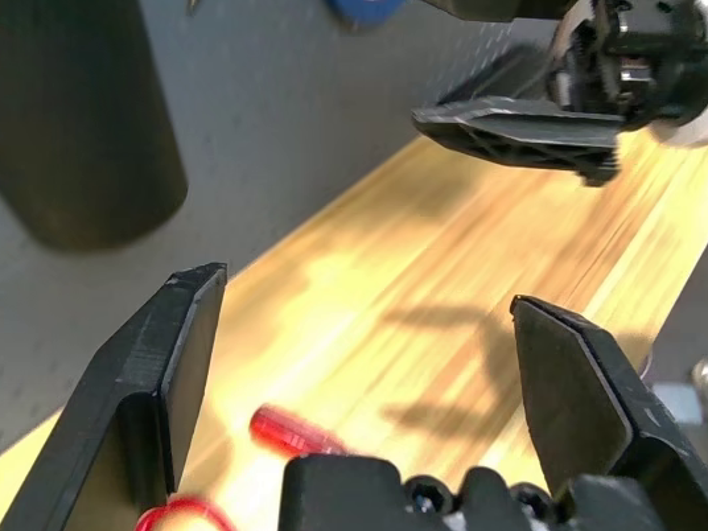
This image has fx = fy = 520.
Quick one: depth of pixel (114,275), in meters? Roughly is fine. Use a full sentence. Answer: The distance between the camera and pixel (114,275) comes out to 0.31 metres.
What depth would a depth sensor at the camera report for pixel (572,391), in meters? Roughly is fine. Use a full sentence. Answer: As far as I can tell, pixel (572,391) is 0.10 metres from the camera.
Is pixel (408,86) less than 0.9 metres away from where the picture was taken? Yes or no? Answer: yes
How much farther than pixel (562,476) is pixel (650,255) from the camera, in meters? Roughly is fine. Use a full sentence. Answer: The extra depth of pixel (650,255) over pixel (562,476) is 0.33 metres.
Between pixel (539,194) and pixel (305,476), which is nearer the lens? Use a full sentence. Answer: For pixel (305,476) versus pixel (539,194), closer to the camera is pixel (305,476).
